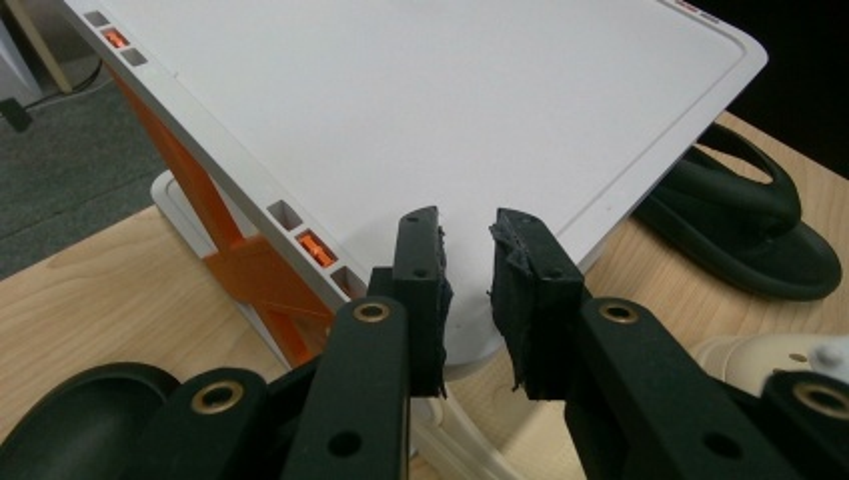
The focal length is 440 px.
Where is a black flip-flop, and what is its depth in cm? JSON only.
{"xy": [739, 219], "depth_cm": 35.7}
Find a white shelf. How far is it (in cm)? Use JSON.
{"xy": [421, 111], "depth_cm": 15.9}
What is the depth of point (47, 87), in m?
1.23
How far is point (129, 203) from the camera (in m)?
1.05
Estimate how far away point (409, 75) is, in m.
0.17
